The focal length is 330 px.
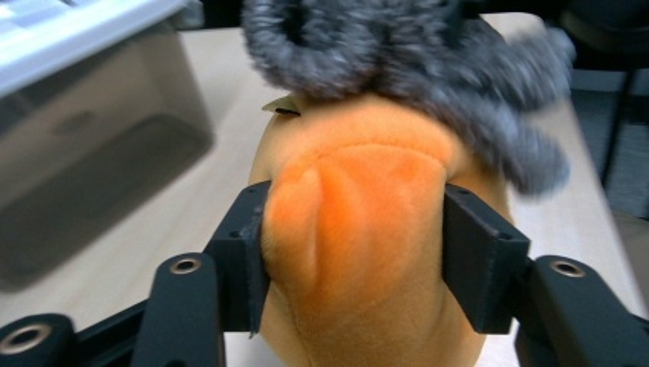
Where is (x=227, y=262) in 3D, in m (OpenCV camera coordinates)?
(-0.020, 0.016, 0.069)

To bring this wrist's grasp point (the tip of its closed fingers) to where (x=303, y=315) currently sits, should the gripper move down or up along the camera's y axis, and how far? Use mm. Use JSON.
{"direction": "down", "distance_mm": 24}

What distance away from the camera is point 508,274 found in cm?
6.9

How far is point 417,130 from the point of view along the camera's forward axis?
82mm

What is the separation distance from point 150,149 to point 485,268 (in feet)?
0.846

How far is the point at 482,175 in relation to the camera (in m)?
0.093

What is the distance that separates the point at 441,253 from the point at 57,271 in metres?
0.274

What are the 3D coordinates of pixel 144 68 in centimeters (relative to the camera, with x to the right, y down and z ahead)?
(-12.5, -8.0, 22.9)

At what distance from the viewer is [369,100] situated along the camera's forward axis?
0.283 ft

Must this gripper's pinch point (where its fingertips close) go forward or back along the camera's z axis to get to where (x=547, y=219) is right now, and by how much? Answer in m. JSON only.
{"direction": "forward", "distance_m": 0.091}

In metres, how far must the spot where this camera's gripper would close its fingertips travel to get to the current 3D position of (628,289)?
0.164

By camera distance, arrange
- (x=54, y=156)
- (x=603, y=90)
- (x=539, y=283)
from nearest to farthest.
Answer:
(x=539, y=283) → (x=54, y=156) → (x=603, y=90)

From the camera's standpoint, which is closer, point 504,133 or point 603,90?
point 504,133

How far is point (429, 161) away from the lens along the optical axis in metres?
0.081

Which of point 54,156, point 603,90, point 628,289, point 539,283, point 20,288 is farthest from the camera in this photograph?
point 603,90

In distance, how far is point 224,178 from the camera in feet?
0.914

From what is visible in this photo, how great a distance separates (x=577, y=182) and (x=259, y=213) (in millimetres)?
231

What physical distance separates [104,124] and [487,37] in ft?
0.764

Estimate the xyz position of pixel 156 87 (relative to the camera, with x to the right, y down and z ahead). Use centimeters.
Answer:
(-12.3, -7.1, 24.3)

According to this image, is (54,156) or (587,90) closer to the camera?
(54,156)

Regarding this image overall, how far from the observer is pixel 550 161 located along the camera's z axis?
10.0 centimetres

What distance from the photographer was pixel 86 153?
22.2cm

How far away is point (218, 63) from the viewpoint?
0.437 m

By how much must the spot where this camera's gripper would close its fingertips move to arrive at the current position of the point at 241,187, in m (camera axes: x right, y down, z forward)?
(-0.077, -0.005, 0.155)

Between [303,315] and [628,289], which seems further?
[628,289]

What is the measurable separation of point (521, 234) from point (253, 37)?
8.6cm

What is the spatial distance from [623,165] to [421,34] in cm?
130.7
